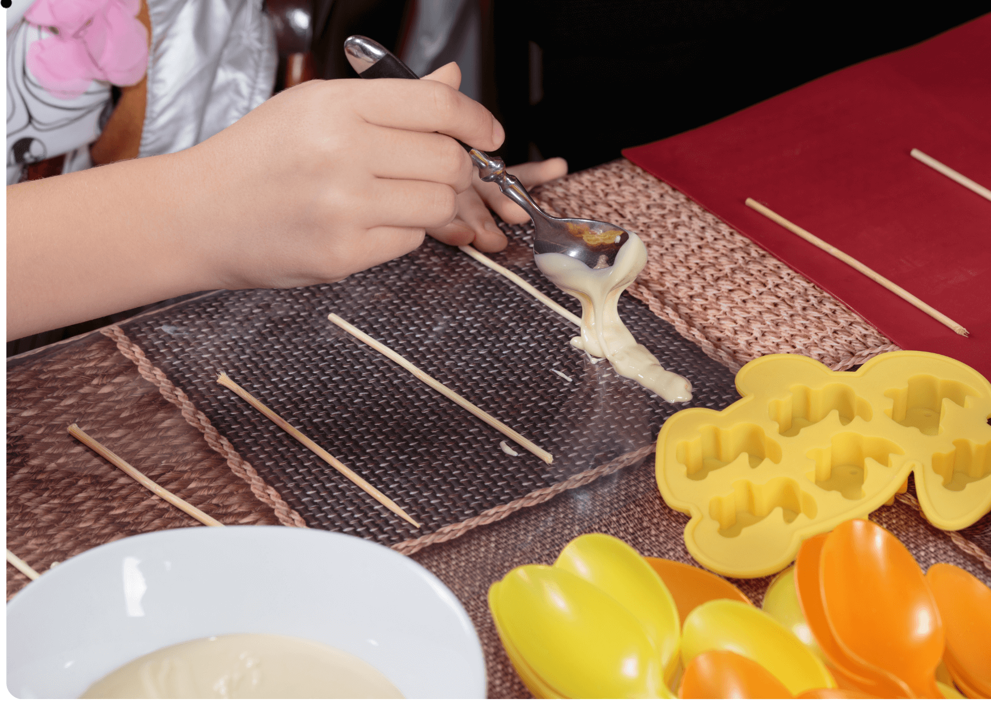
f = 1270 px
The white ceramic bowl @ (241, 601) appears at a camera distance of 407 mm.
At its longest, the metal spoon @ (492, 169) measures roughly 154 mm.
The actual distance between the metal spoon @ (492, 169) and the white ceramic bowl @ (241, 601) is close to 230 mm.
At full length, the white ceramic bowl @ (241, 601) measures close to 145 mm.
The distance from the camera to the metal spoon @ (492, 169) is 553 mm.
